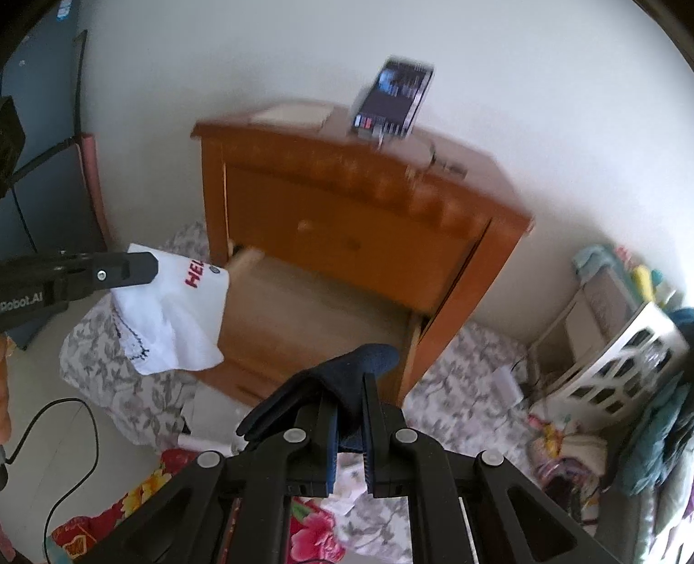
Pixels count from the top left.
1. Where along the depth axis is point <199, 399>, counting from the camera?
44.8 centimeters
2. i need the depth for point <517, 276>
71.5 centimeters
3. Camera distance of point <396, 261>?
39.8 centimeters
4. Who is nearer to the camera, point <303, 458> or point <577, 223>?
Point <303, 458>
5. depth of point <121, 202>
113.4 centimeters
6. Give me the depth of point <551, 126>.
45.5 centimeters
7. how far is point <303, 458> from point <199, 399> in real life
49.5 centimeters
